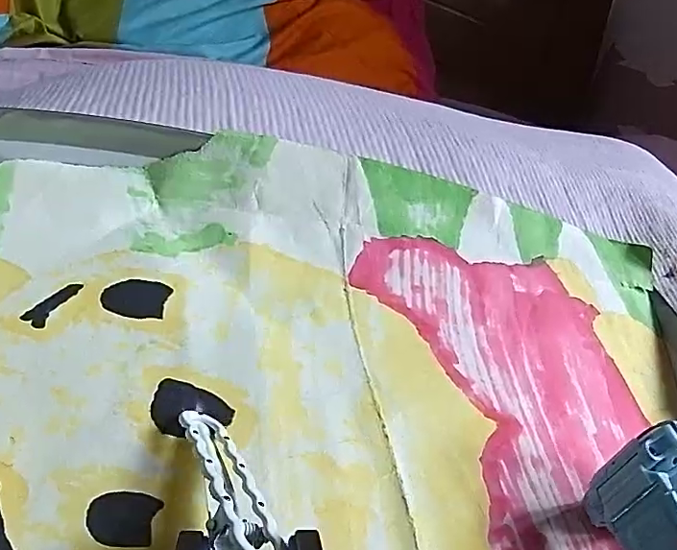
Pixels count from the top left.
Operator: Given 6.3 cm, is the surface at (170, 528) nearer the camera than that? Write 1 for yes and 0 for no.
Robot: 0
